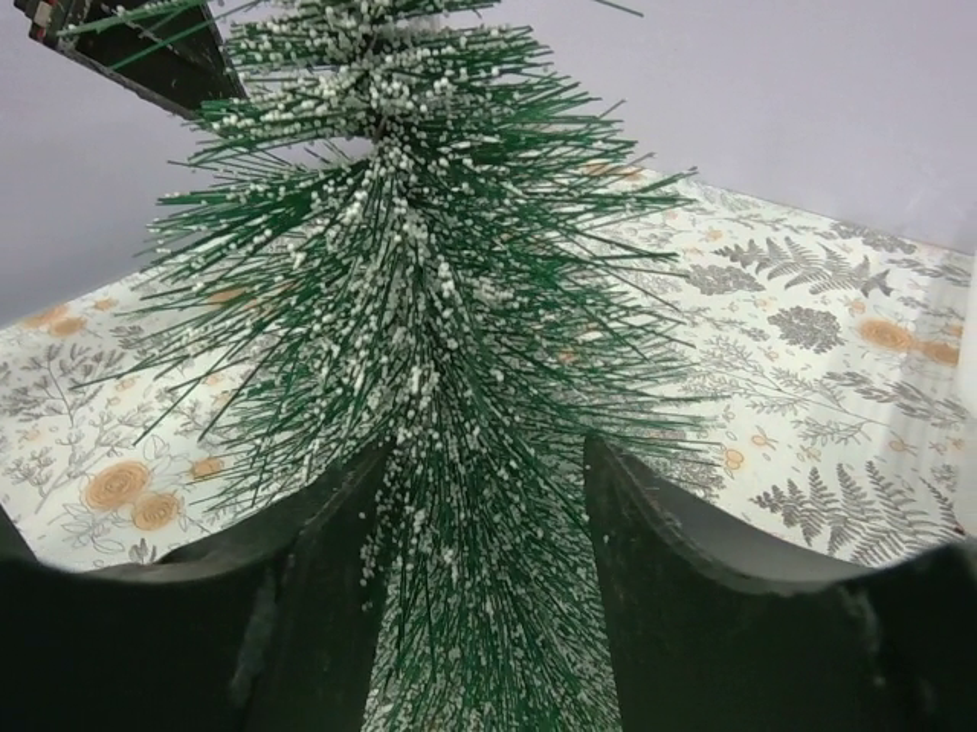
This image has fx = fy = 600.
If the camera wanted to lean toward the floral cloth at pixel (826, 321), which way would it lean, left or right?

right

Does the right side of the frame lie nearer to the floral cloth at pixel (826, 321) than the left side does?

yes

